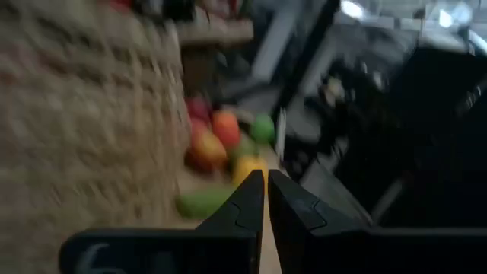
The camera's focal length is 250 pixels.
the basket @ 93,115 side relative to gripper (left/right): left
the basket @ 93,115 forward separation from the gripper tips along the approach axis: 8.2 cm
